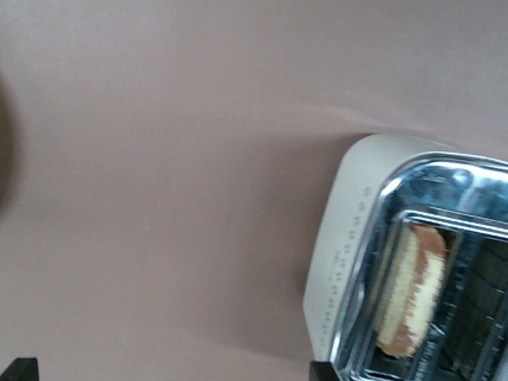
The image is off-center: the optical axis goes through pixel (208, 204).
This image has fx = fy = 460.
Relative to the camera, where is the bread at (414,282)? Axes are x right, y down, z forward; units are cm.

(15.0, 5.7, 33.3)

